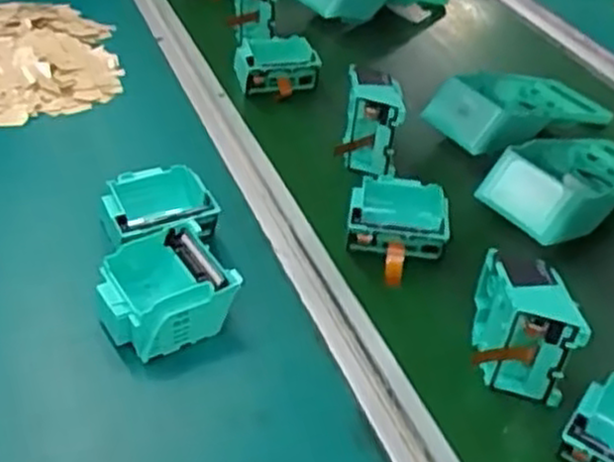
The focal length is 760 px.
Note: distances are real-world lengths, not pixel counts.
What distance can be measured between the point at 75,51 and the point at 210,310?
1.327ft

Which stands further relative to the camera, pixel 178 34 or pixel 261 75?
pixel 178 34

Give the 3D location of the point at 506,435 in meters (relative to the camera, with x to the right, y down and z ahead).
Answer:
(0.123, 0.126, 0.472)

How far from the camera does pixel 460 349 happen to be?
513 millimetres

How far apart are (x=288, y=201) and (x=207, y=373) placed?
0.590ft

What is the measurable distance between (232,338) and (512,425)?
0.18m

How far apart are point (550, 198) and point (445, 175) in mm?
118

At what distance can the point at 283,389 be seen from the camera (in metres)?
0.47

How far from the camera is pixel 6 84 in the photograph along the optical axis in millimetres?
730

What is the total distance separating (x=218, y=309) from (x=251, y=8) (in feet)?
1.46

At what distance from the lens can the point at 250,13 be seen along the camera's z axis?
0.83 metres

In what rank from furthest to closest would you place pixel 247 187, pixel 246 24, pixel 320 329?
1. pixel 246 24
2. pixel 247 187
3. pixel 320 329

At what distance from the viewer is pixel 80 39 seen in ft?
2.61

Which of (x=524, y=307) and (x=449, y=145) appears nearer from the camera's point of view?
(x=524, y=307)

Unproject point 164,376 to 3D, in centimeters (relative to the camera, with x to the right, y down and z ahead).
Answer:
(-9.0, 9.1, 48.1)

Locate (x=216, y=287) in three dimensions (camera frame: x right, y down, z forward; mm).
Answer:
(-58, 36, 492)

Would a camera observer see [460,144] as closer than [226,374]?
No

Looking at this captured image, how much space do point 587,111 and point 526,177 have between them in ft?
0.56

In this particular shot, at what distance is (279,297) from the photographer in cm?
53.2

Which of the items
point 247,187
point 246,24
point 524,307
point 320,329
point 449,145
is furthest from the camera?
point 246,24

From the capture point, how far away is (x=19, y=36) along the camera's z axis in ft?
2.58

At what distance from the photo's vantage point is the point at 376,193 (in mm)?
607

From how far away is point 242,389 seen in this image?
469mm
